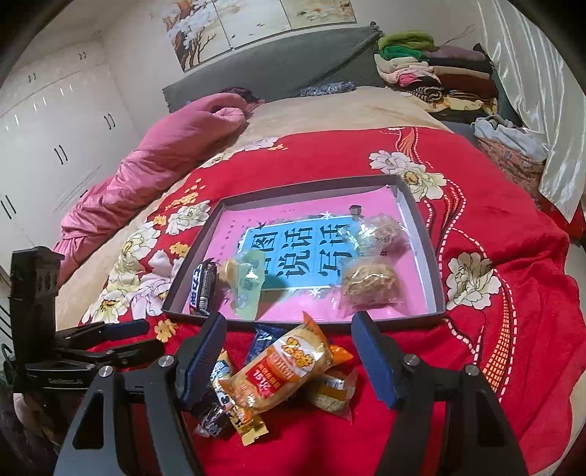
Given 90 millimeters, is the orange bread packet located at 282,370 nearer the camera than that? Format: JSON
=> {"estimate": false}
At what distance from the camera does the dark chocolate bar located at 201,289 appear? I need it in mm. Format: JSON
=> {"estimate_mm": 241}
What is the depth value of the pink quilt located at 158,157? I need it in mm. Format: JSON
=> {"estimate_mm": 627}
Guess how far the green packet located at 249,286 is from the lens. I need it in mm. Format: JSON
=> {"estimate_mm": 244}
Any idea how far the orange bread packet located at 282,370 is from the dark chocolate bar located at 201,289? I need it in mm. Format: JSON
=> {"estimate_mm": 142}
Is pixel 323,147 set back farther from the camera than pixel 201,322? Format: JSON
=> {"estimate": true}
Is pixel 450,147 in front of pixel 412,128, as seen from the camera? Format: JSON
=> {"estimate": true}
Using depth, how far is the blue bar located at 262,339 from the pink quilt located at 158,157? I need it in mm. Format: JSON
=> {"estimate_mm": 747}
